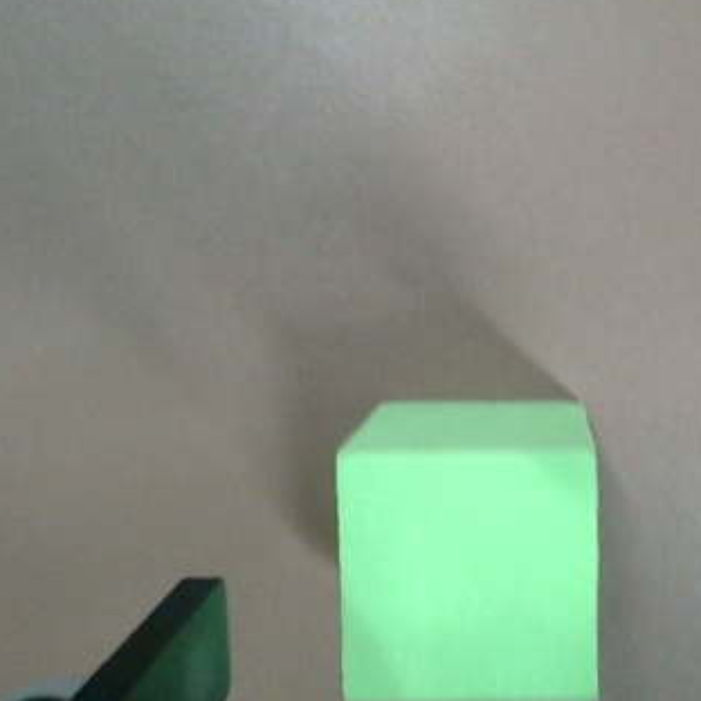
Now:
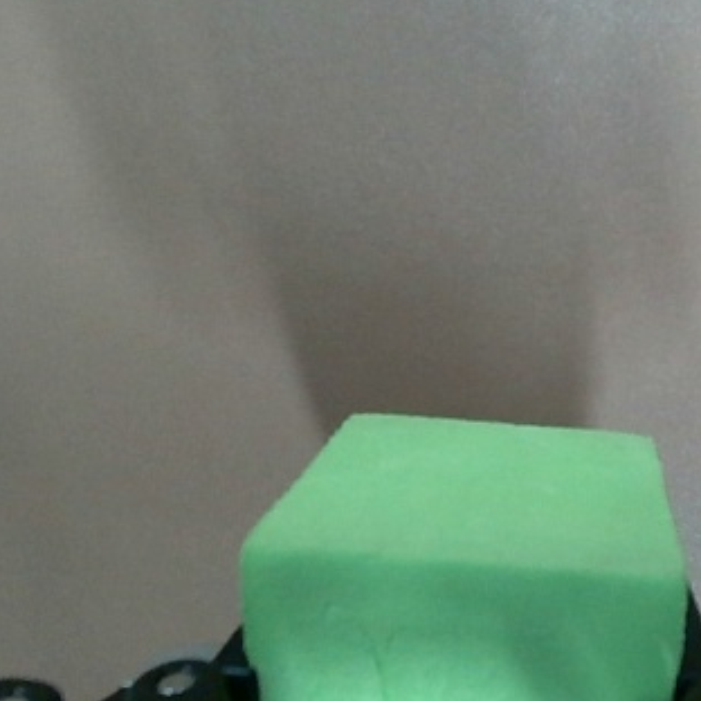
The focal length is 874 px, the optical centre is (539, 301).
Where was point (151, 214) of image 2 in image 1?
[35, 246]
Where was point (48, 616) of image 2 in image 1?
[75, 637]
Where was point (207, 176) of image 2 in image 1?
[70, 195]
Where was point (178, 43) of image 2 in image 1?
[6, 100]
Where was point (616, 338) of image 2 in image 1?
[446, 187]
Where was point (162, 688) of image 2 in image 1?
on the gripper
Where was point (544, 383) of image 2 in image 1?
[406, 247]
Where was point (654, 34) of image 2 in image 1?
out of view
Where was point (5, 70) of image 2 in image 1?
out of view
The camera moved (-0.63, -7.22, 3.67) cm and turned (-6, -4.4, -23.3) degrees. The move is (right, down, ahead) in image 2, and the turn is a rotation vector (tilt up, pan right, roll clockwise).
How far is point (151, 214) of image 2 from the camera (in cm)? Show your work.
In image 1: (35, 246)
Lens distortion: small
With the camera's turn undone = (35, 246) rotated by (6, 4.4, 23.3) degrees = (188, -20)
Disparity in y = -20 - 214 = -234 px
Pixels from centre = -20 - 301 = -321 px
Depth = (focal length * move down - pixels from centre * move ahead) / disparity = (874 * (-7.22) - (-321) * 3.67) / (-234) = (-6310.28 - (-1178.07)) / (-234) = -5132.21 / (-234) = 21.9 cm
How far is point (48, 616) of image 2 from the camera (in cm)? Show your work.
In image 1: (75, 637)
Lens distortion: small
With the camera's turn undone = (75, 637) rotated by (6, 4.4, 23.3) degrees = (95, 345)
Disparity in y = 345 - 616 = -271 px
Pixels from centre = 345 - 301 = 44 px
Depth = (focal length * move down - pixels from centre * move ahead) / disparity = (874 * (-7.22) - 44 * 3.67) / (-271) = (-6310.28 - 161.48) / (-271) = -6471.76 / (-271) = 23.9 cm
